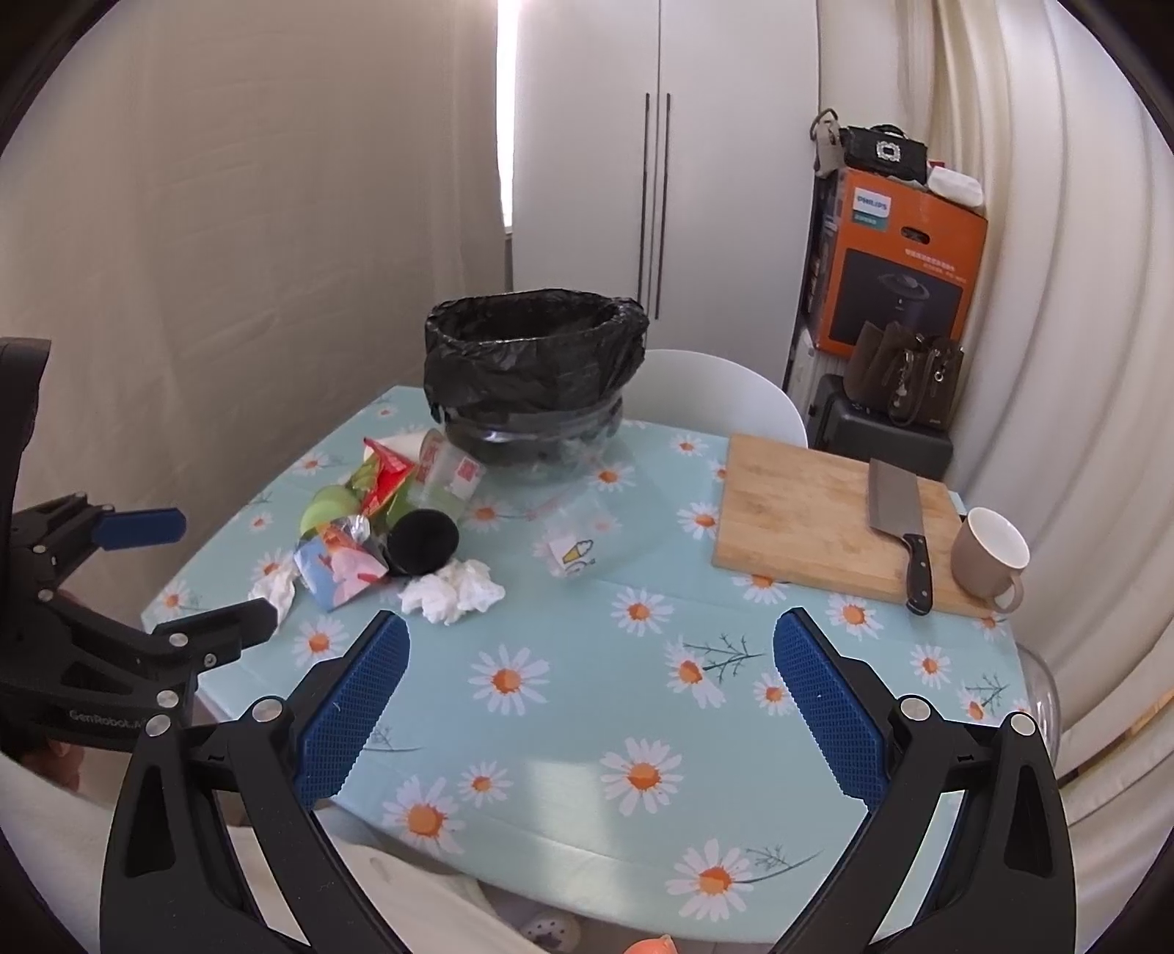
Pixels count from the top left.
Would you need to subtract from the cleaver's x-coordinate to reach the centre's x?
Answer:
yes
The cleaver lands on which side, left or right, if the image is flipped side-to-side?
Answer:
left
